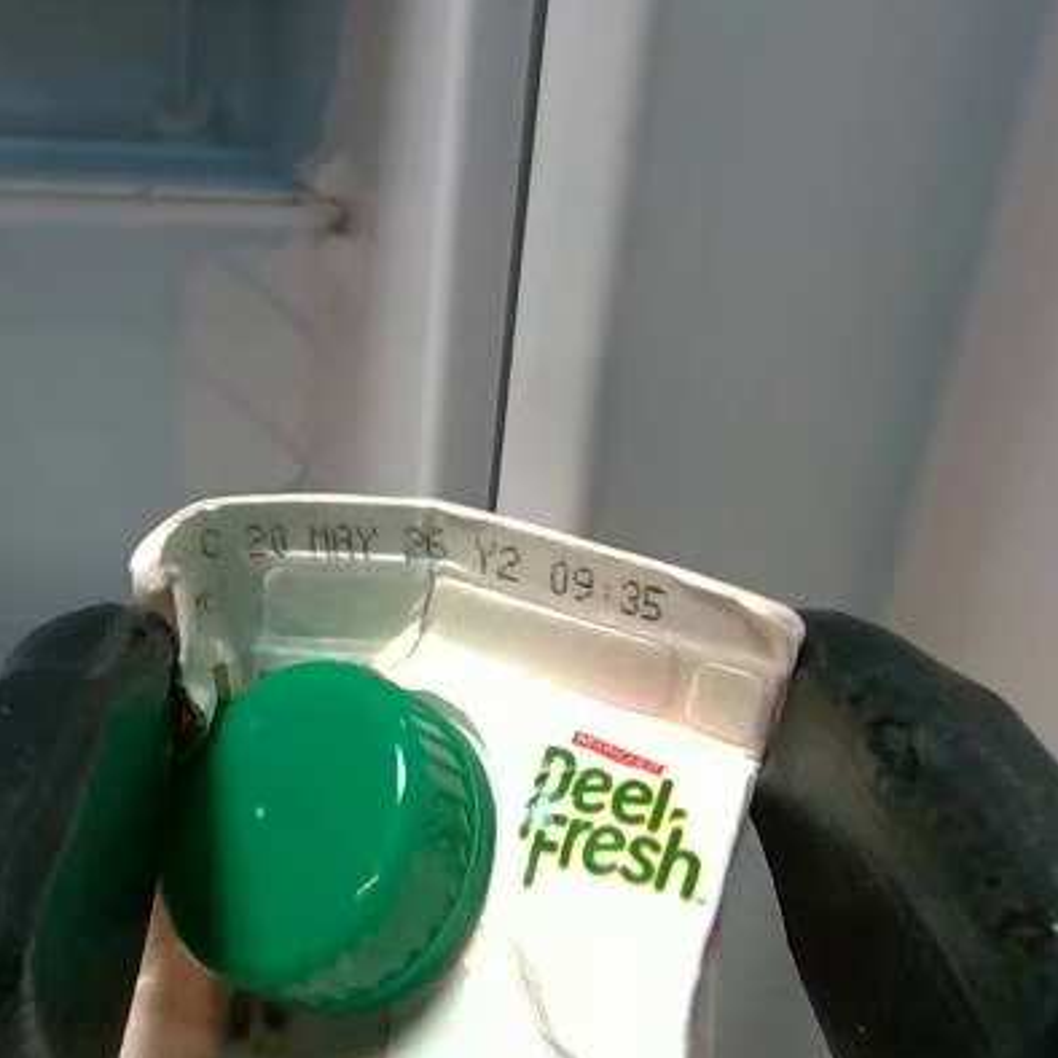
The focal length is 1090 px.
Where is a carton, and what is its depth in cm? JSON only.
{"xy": [554, 884], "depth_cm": 9.0}
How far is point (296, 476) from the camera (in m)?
0.399
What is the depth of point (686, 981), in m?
0.084
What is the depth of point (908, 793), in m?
0.069
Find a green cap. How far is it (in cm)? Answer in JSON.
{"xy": [323, 836], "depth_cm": 8.5}
